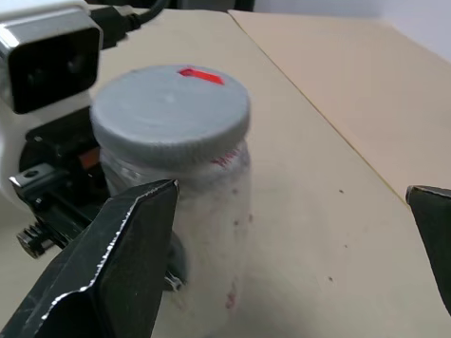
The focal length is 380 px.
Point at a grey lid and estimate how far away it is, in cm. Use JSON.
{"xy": [161, 118], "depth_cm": 12.2}
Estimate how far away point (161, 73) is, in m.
0.143
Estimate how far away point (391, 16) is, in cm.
82.0
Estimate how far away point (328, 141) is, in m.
0.425
